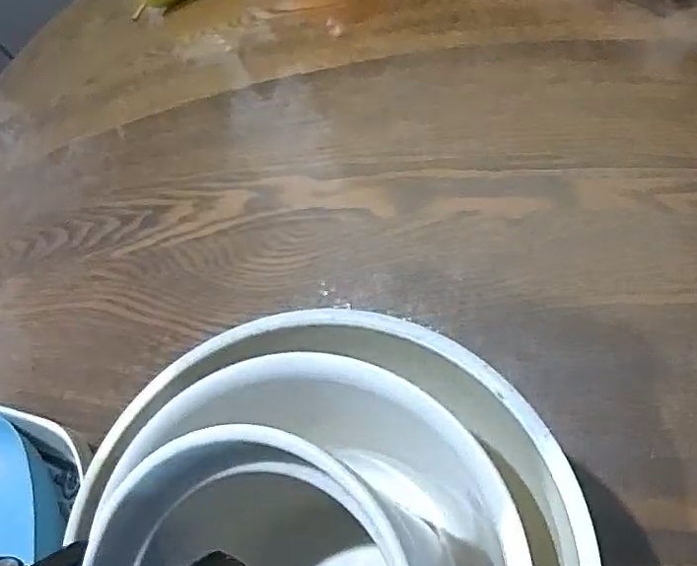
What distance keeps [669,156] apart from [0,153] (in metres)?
0.47

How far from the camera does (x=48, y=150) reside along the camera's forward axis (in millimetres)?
390

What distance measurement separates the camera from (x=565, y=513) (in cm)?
10.7

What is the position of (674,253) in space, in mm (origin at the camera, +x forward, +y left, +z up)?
(183, -107, 15)

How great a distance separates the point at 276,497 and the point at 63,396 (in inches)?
6.62

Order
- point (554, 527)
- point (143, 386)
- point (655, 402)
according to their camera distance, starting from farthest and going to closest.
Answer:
point (143, 386)
point (655, 402)
point (554, 527)

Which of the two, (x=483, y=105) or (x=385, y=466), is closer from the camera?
(x=385, y=466)

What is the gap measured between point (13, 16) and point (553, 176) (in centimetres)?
131.1

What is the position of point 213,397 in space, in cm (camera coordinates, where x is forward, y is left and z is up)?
(14.6, 3.4, -2.7)

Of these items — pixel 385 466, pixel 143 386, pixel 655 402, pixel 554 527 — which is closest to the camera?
pixel 554 527

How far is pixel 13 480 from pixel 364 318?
191mm

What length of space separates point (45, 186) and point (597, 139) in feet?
1.06

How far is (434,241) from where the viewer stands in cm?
21.9

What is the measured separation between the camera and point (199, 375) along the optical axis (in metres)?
0.16

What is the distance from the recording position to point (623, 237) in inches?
7.59

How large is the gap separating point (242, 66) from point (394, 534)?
29.9 cm

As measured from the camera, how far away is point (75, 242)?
0.31m

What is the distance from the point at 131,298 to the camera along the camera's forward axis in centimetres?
26.9

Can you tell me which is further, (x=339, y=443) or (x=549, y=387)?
(x=549, y=387)

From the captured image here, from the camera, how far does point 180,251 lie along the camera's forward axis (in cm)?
27.0

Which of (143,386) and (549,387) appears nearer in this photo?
(549,387)

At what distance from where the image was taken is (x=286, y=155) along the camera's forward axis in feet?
0.90

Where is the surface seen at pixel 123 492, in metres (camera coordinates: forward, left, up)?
(0.119, 0.049, -0.042)
